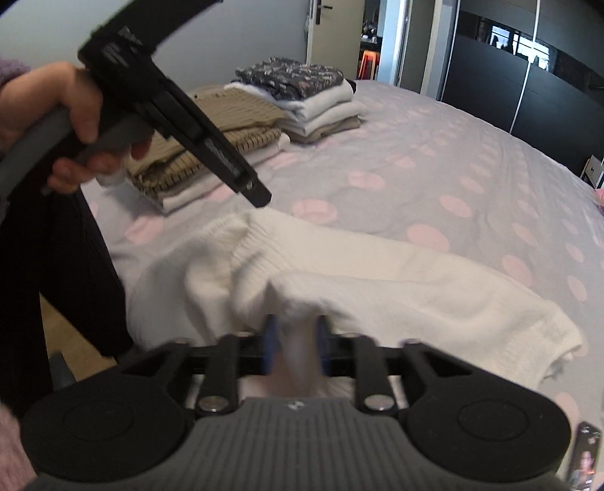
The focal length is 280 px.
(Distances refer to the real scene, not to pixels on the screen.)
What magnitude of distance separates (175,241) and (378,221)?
12.46 inches

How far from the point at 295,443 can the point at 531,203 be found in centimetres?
85.3

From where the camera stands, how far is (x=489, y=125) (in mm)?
1151

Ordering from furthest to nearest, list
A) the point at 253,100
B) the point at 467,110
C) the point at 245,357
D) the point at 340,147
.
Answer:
the point at 467,110, the point at 340,147, the point at 253,100, the point at 245,357

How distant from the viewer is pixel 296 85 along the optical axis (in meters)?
0.56

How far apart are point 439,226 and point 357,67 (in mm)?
2725

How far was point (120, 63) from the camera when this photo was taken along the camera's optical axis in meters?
0.11

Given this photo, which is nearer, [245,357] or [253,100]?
[245,357]

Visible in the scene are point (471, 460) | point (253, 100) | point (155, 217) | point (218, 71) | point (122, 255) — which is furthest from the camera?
point (218, 71)

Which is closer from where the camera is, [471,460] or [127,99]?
[471,460]

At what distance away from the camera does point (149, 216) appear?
0.43 m

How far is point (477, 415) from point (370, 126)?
2.878ft

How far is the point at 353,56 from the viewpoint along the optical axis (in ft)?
7.38

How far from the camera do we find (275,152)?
1.873ft

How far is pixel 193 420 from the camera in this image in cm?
5.3

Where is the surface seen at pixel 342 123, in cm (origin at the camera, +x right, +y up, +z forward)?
(11.2, 35.6, 70.5)

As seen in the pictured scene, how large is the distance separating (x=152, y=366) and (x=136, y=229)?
406 millimetres

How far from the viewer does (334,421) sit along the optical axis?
2.04 inches

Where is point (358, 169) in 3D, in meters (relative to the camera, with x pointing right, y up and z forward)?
(0.119, 0.180, 0.567)

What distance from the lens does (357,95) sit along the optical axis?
3.666ft

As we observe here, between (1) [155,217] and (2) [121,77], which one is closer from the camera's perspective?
(2) [121,77]

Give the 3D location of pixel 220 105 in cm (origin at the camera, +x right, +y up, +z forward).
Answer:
(-16.7, 31.0, 51.3)
